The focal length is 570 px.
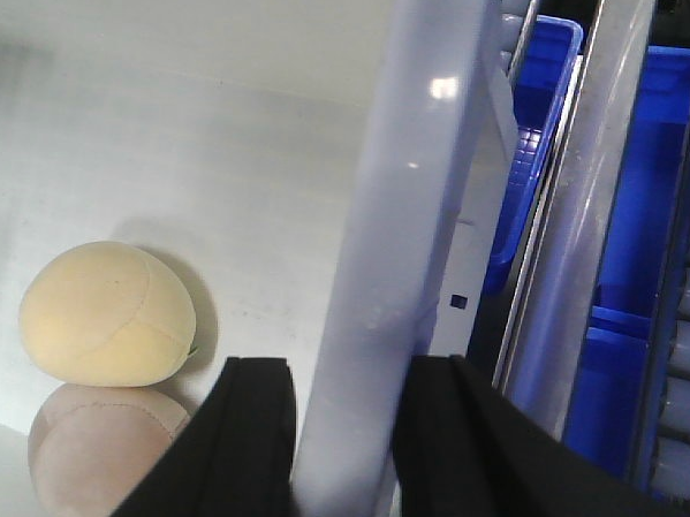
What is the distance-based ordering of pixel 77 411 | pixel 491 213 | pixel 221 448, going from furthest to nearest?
pixel 77 411
pixel 491 213
pixel 221 448

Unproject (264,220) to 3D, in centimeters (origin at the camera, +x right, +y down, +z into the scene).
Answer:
(-4.7, -2.3, 33.6)

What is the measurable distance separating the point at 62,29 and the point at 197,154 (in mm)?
101

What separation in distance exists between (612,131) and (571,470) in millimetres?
338

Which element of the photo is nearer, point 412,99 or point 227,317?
point 412,99

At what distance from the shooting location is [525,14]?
0.367 m

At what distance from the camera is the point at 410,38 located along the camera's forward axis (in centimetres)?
9.7

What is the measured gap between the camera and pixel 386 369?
9.9cm

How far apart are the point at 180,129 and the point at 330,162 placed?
10.1cm

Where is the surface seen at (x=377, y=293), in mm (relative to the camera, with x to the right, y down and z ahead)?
(6, 6, 98)

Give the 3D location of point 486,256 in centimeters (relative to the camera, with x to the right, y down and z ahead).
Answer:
(5.9, -0.1, 23.6)

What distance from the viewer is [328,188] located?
1.065ft

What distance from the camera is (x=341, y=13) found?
18.4cm

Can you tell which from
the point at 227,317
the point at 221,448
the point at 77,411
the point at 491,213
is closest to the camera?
the point at 221,448

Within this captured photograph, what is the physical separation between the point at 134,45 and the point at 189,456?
0.297 meters

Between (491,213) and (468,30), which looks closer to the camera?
(468,30)

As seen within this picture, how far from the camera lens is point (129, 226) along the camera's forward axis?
0.360 metres

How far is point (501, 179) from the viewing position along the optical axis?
230mm

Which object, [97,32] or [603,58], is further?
[603,58]

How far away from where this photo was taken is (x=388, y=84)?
0.319 feet

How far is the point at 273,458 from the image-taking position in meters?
0.082

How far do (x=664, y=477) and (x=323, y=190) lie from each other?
0.806 feet

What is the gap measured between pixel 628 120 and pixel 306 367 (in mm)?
253
